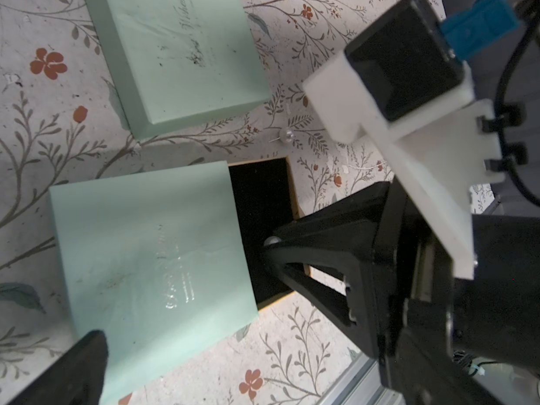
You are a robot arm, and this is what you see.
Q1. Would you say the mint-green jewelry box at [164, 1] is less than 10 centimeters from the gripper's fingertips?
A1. No

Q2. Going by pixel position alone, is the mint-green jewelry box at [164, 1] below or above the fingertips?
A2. Above

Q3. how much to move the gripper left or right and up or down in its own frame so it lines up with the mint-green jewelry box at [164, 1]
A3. 4.9 centimeters left and 9.6 centimeters up

